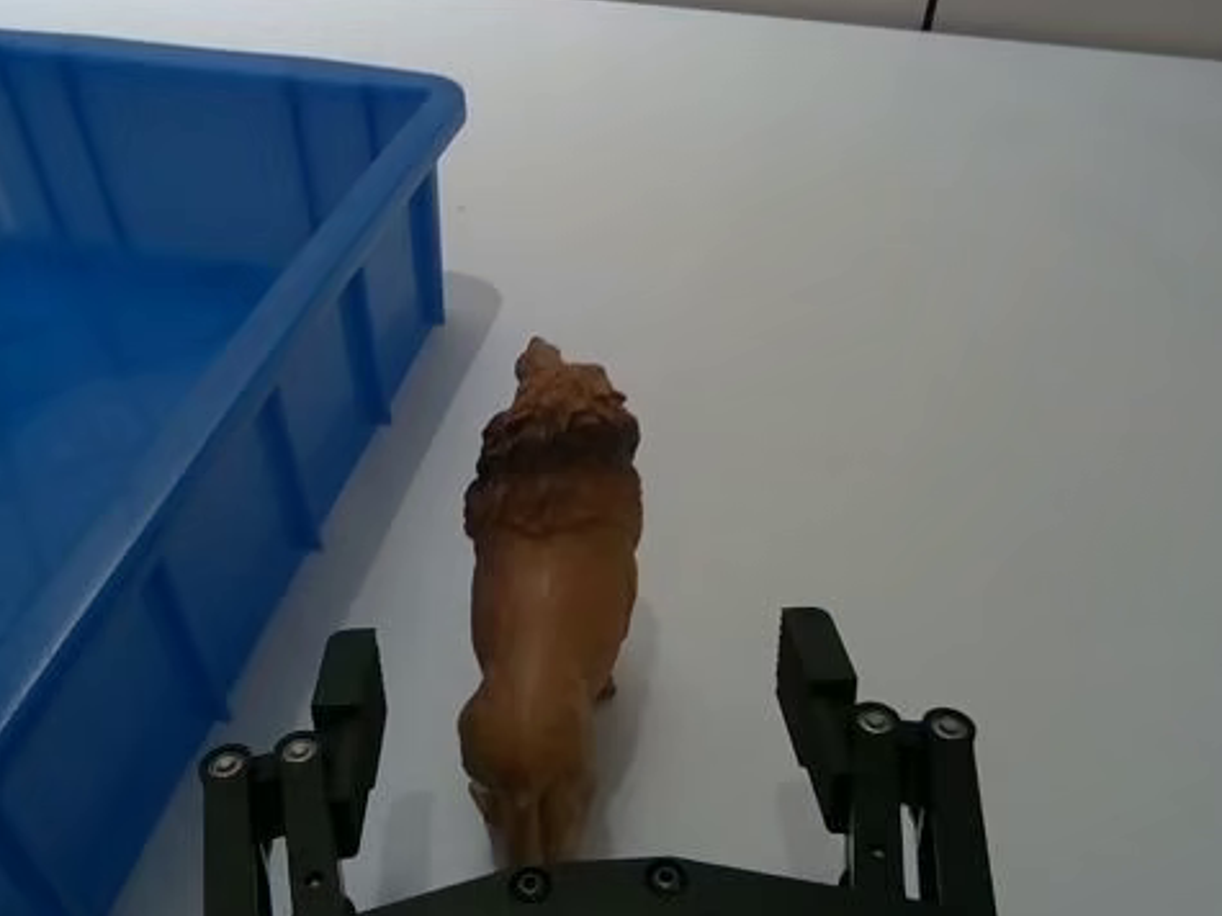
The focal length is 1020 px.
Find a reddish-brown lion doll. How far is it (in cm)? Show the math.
Location: (551, 536)
Edge pixels: (472, 599), (634, 603)
Size in the image = √((634 − 472)² + (603 − 599)²) = 162 px
Actual size ≈ 3.0 cm
Distance from the camera = focal length × actual size ÷ size in the image = 1020 × 3.0 ÷ 162 = 18.9 cm
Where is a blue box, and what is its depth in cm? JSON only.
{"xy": [199, 63], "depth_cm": 29.3}
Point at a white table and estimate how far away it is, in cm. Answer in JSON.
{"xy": [1020, 343], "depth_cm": 30.8}
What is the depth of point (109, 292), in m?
0.322
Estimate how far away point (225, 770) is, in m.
0.145
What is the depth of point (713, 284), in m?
0.331
